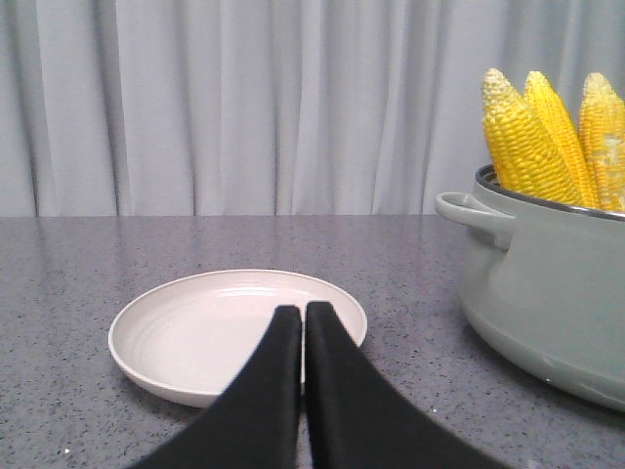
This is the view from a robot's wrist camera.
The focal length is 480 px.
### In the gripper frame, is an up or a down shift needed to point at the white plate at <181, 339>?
down

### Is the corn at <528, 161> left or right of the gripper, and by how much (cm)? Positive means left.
-16.5

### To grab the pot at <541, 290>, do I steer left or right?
right

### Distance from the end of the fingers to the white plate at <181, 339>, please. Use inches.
11.4

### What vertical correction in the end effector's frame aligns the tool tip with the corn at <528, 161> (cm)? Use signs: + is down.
2.0

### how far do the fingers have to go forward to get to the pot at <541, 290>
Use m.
0.168

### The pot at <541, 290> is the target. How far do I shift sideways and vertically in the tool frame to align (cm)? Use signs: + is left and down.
(-15.6, 8.8)

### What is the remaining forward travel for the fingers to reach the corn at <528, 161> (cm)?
23.1

